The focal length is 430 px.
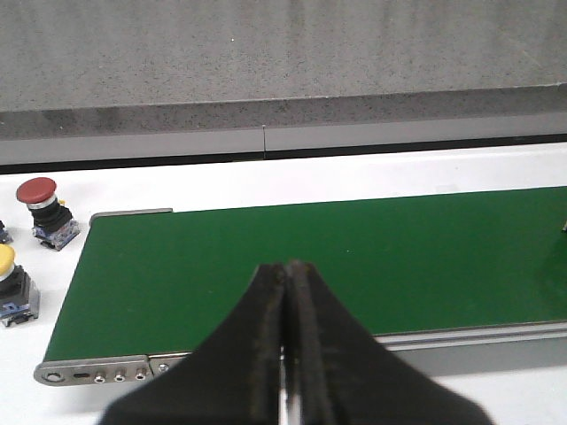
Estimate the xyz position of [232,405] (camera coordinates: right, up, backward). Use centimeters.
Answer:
(-0.7, -2.9, -5.9)

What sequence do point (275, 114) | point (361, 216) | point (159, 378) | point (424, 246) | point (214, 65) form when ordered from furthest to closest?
point (214, 65), point (275, 114), point (361, 216), point (424, 246), point (159, 378)

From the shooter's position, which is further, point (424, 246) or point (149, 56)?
point (149, 56)

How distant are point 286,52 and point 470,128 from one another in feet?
0.924

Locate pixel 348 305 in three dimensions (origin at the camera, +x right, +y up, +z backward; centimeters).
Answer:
(5.1, -8.9, -34.2)

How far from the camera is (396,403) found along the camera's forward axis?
0.200ft

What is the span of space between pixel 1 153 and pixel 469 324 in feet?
1.931

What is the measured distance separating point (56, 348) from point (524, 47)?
688 mm

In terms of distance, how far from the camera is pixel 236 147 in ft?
1.957

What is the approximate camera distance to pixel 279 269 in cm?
10.9

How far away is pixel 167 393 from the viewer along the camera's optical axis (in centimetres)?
6.2

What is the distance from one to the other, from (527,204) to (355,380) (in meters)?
0.422

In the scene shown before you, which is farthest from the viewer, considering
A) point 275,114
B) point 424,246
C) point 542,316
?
point 275,114

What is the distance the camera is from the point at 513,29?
2.268ft

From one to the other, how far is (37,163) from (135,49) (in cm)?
21.6

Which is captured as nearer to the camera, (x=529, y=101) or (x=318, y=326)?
(x=318, y=326)

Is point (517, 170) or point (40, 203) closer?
point (40, 203)

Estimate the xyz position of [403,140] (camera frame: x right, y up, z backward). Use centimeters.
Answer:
(16.6, 7.3, -60.6)

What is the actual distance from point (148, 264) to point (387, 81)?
0.376 meters

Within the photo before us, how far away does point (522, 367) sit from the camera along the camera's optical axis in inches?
14.58

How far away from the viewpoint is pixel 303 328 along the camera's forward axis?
0.083 meters

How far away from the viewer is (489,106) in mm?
565

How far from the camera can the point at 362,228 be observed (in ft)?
1.329
